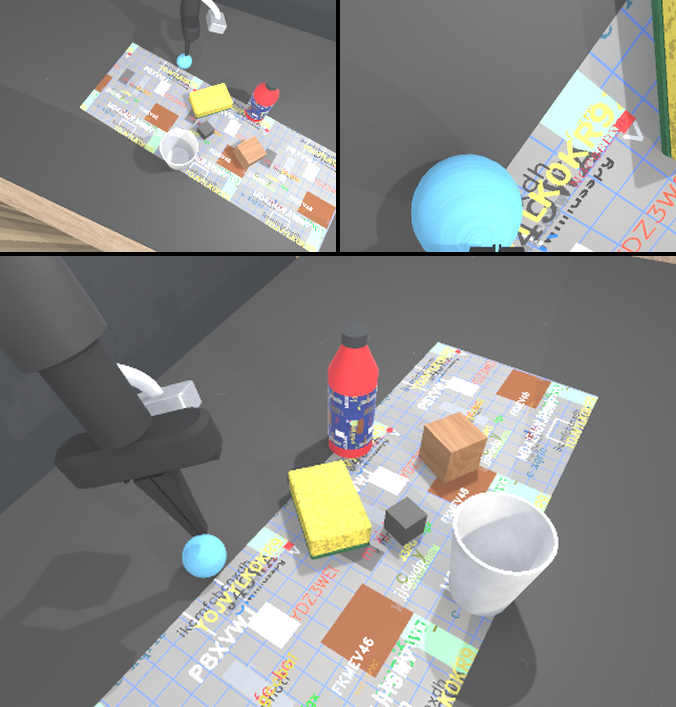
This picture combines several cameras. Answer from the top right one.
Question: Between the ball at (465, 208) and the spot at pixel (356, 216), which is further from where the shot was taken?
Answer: the spot at pixel (356, 216)

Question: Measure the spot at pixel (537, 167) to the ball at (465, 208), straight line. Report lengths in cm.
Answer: 5.7 centimeters

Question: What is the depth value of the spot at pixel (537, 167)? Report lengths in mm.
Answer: 161 millimeters

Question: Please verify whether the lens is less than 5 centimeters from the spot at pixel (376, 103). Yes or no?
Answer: no

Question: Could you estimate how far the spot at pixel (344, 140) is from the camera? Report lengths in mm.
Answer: 133 millimeters

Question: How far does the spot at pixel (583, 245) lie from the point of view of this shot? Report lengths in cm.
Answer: 18.3 centimeters

